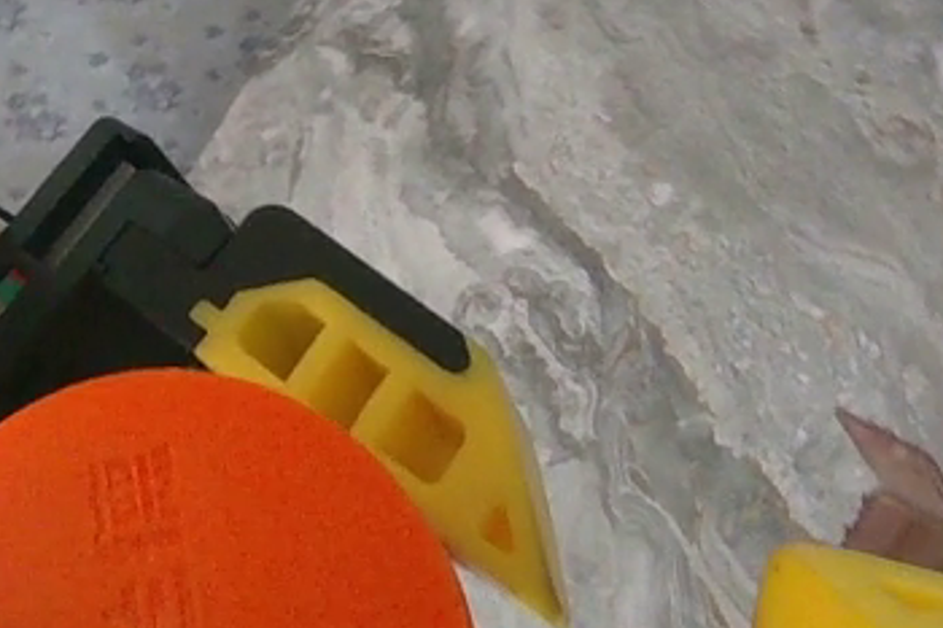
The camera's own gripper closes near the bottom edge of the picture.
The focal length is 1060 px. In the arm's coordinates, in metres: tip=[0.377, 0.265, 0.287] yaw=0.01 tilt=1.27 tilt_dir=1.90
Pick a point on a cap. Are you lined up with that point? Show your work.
Cap: at (157, 621)
Where the gripper would land if it went straight down: (330, 604)
Error right in the picture ≈ -0.001 m
Error up in the picture ≈ -0.005 m
Picture right, in the arm's axes = (cos(yaw), sin(yaw)) = (cos(0.01), sin(0.01)) = (1.000, 0.010)
Picture up, in the arm's axes = (-sin(yaw), cos(yaw)) = (-0.010, 1.000)
Move = error right · picture right + error up · picture up = -0.001 · (1.000, 0.010) + (-0.005) · (-0.010, 1.000) = (-0.001, -0.005) m
Target = tip + move = (0.377, 0.265) + (-0.001, -0.005) = (0.376, 0.260) m
Distance to move = √((-0.001)² + (-0.005)²) = 0.005 m
Lined up (within 0.02 m)? 0.005 < 0.02, so yes
